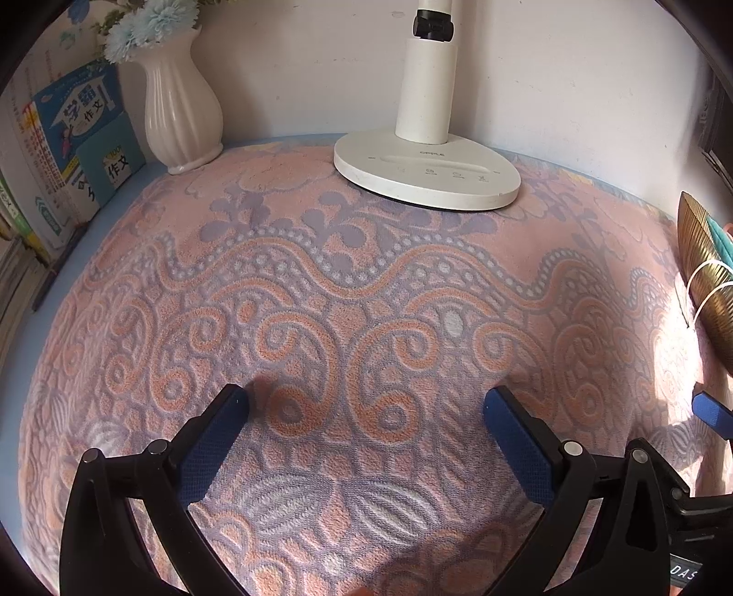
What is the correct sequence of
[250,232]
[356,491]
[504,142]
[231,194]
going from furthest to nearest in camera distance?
[504,142], [231,194], [250,232], [356,491]

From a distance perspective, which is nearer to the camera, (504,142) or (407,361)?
(407,361)

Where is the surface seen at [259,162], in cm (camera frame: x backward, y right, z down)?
(-21.8, -9.4, -12.9)

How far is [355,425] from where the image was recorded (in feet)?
0.336

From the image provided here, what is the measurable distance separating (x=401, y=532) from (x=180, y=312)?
0.146m

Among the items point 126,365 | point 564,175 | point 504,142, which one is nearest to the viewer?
point 126,365

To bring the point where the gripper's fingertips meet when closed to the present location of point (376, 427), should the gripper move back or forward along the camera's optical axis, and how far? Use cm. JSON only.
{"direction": "back", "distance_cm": 2.8}

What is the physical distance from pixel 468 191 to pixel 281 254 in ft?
0.407

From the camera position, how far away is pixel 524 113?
0.773ft

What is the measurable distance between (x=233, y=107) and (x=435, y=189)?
0.283 meters

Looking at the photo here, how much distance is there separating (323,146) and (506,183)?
171mm

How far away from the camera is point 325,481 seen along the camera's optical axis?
0.294 ft

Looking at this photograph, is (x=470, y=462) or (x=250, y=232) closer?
(x=470, y=462)

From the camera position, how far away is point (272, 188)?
189 millimetres

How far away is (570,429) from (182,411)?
177 mm

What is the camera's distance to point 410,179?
16.8 centimetres

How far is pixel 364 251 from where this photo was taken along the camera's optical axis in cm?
15.3

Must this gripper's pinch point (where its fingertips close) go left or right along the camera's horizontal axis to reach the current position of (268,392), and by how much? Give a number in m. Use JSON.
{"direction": "left", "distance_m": 0.039}

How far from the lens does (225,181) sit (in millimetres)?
201

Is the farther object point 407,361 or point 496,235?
point 496,235

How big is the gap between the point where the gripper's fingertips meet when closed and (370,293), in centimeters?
4.2

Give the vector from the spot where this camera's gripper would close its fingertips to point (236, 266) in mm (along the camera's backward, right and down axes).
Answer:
(-16, -71, -57)

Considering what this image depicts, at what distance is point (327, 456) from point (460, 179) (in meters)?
0.183

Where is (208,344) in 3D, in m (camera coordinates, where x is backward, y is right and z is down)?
(-0.119, -0.074, 0.018)

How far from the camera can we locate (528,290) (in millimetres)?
140

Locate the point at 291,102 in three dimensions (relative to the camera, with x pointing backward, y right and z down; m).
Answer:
(-0.259, -0.084, -0.237)

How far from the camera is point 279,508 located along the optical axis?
0.082 meters
